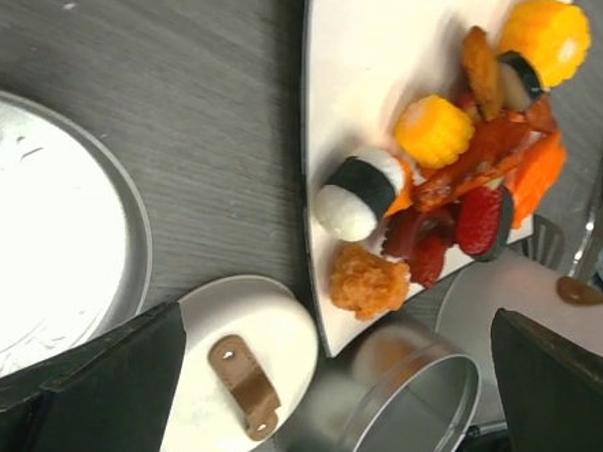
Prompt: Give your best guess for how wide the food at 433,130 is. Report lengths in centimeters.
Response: Around 3.7 cm

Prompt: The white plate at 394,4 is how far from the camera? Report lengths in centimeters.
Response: Around 24.9 cm

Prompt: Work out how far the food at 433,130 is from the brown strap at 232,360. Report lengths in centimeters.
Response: Around 15.4 cm

